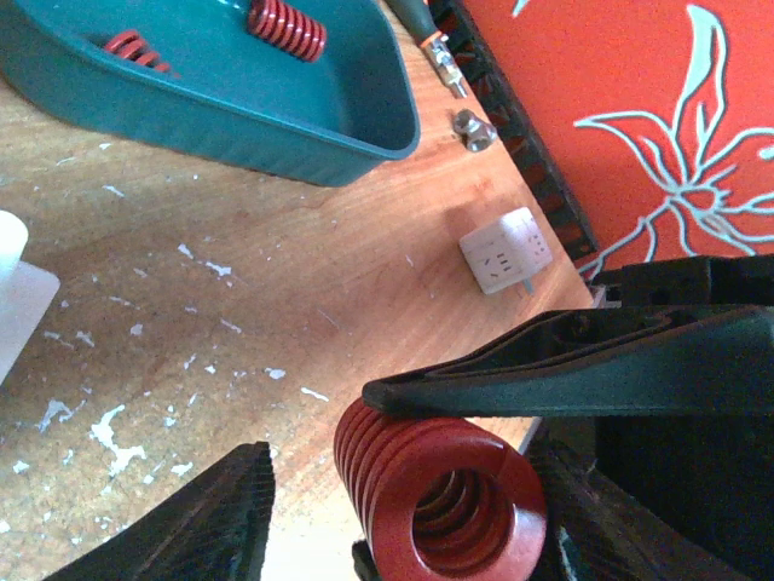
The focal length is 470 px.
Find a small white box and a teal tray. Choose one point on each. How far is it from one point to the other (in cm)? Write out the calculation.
Small white box: pixel (506, 251), depth ≈ 40.8 cm
Teal tray: pixel (246, 105), depth ≈ 22.7 cm
Difference in the image plane ≈ 17.6 cm
Depth difference = 40.8 − 22.7 = 18.1 cm
Distance = √(difference in the image plane² + depth difference²) = √(17.6² + 18.1²) = 25.2 cm
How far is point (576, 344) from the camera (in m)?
0.126
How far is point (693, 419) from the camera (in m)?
0.106
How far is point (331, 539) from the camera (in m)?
0.251
